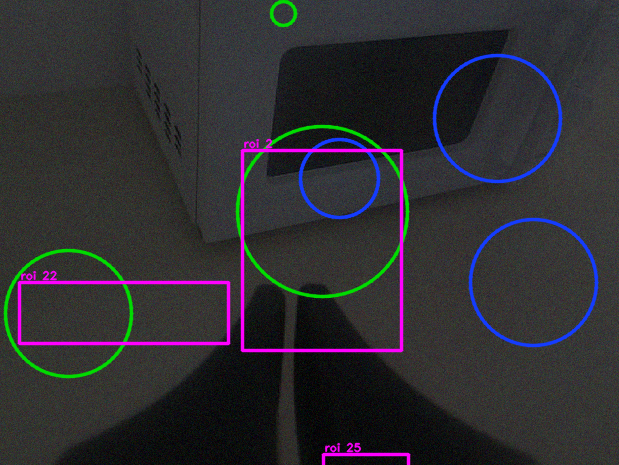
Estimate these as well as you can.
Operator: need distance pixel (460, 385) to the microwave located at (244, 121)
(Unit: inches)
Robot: 10.4
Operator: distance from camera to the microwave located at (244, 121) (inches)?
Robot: 16.5
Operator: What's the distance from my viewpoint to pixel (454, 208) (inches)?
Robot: 23.9
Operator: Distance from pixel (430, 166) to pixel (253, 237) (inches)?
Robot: 7.4
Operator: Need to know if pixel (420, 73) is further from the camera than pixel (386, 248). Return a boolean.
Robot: False
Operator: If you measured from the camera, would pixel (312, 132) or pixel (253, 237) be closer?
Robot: pixel (312, 132)
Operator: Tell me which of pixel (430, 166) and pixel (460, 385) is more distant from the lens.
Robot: pixel (430, 166)
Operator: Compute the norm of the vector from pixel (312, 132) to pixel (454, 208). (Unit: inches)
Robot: 8.7
